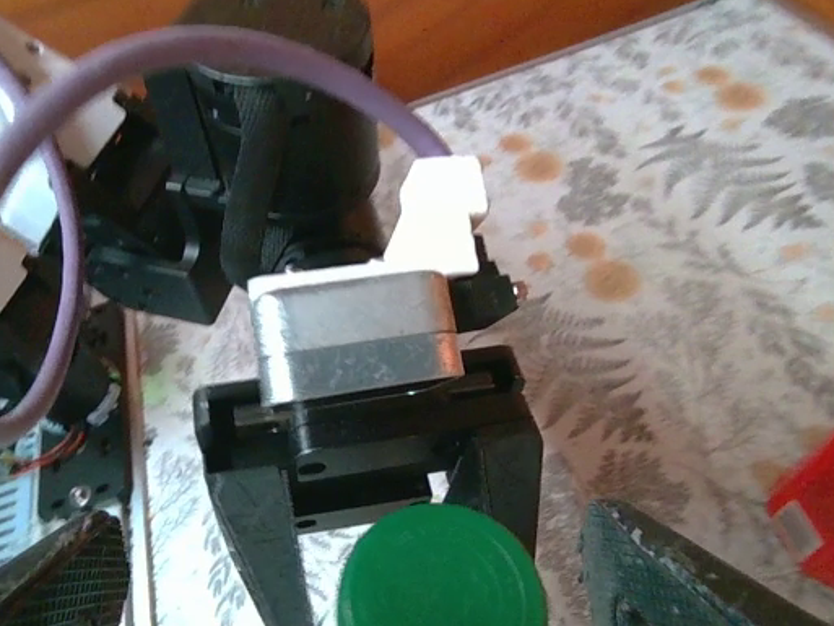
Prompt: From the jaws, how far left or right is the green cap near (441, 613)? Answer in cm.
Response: Right: 1.6 cm.

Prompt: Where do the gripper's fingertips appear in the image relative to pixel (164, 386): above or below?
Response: Below.

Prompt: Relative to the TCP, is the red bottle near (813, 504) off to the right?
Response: Yes.

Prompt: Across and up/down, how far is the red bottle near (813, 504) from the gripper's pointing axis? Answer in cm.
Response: Right: 23.4 cm / down: 15.1 cm.

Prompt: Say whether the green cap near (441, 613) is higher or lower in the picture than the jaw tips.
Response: Lower.

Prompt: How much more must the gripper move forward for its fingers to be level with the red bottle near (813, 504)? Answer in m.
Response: Roughly 0.168 m.

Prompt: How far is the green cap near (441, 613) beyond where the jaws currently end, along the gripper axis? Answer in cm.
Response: Roughly 0.6 cm.

